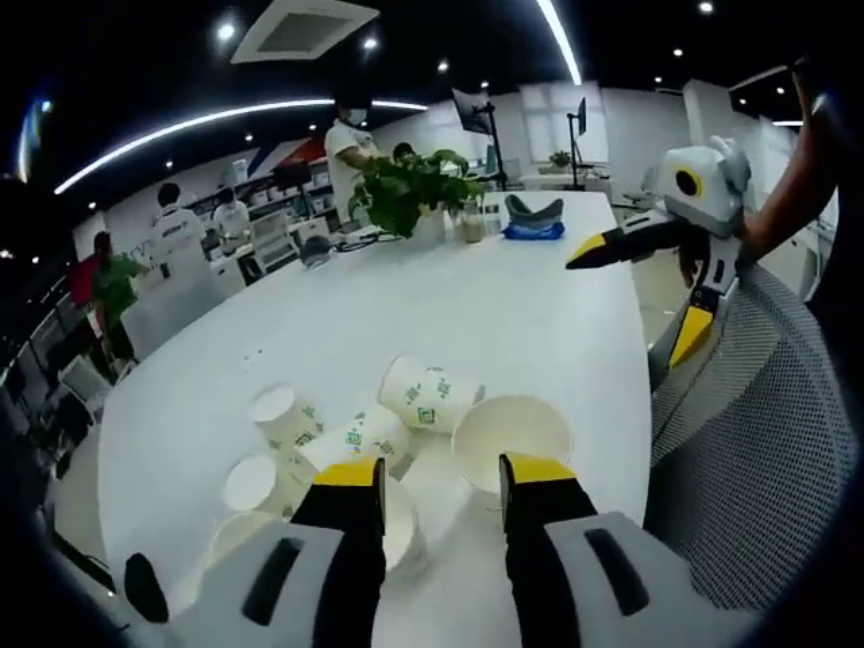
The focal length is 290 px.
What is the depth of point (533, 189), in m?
3.279
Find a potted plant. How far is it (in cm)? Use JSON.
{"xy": [409, 189], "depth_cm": 68.7}
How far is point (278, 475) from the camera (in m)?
0.151
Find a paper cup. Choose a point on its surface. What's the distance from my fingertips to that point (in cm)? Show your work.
Where the fingertips would meet: pixel (433, 433), depth ≈ 12.4 cm
Paper cup: pixel (429, 398), depth ≈ 23.5 cm
Forward = object depth - fingertip depth = 23.5 - 12.4 = 11.1 cm
Right of the fingertips ≈ -0.5 cm
Down from the fingertips ≈ 1.3 cm
Distance = √(forward² + right² + down²) = √(11.1² + (-0.5)² + 1.3²) = 11.2 cm
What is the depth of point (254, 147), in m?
3.927
